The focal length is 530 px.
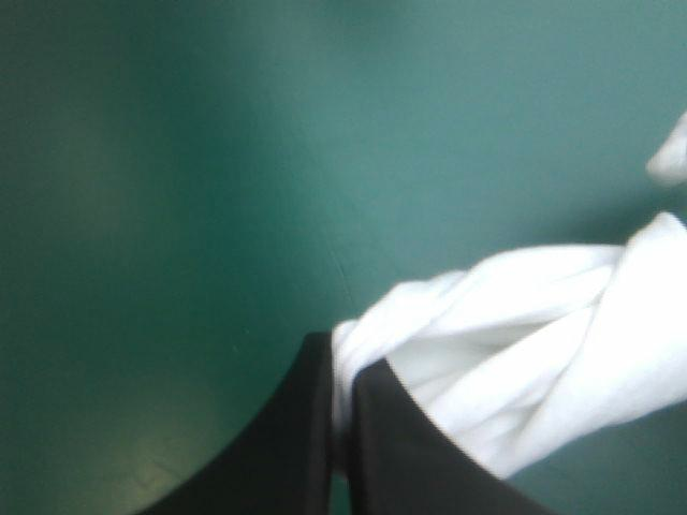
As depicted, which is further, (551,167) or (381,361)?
(551,167)

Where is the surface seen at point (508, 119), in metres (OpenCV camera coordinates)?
(0.113, -0.074, 0.356)

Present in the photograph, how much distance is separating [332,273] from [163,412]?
14.1cm

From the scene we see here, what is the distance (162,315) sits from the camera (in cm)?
35.8

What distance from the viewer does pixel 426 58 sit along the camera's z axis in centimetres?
37.2

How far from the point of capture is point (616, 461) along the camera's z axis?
1.029ft

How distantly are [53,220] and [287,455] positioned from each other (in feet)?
1.198

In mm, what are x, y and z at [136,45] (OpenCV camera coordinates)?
(-150, -138, 398)

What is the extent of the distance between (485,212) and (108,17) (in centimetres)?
31.3

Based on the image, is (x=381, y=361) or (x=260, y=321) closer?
(x=381, y=361)

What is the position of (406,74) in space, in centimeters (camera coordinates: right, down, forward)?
(4.7, -11.0, 37.3)

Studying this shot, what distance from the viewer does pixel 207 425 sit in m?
0.342

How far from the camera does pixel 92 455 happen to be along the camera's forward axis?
34.4 centimetres

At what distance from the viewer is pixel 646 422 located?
0.316 meters

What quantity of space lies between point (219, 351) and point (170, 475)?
0.267ft

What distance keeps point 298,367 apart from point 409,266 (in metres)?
0.251

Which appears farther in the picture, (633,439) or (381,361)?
(633,439)

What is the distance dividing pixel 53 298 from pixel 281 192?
6.77 inches

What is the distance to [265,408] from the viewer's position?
0.085 metres

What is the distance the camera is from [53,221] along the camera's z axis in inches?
14.87

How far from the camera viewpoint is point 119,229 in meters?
0.373
